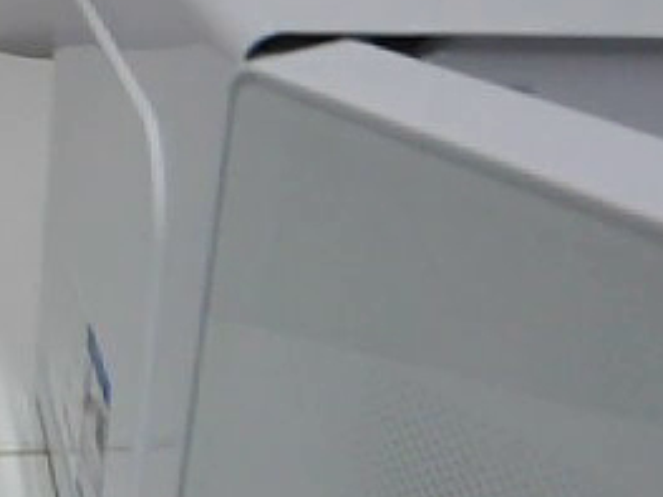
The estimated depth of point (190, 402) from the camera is 263 millimeters.
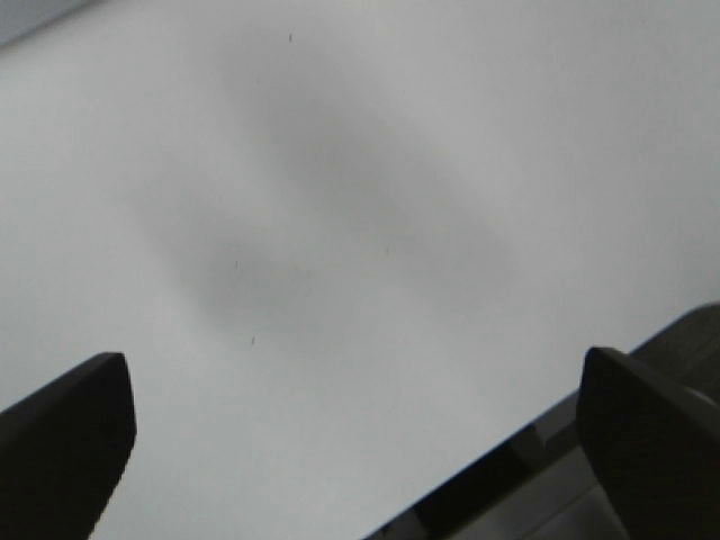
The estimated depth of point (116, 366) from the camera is 112 millimeters.
